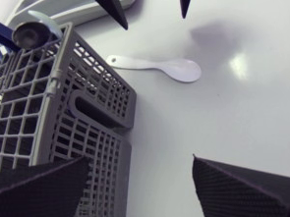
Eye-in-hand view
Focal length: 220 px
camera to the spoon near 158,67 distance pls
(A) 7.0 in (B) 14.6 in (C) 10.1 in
(C)
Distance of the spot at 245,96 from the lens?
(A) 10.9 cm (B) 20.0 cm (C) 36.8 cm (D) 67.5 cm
(B)
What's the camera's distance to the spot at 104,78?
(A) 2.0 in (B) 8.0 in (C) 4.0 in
(B)
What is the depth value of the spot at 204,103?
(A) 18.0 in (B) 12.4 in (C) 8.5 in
(C)
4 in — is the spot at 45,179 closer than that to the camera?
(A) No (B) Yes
(B)
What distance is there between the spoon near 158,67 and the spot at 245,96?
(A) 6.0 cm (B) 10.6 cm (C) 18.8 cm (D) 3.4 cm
(B)
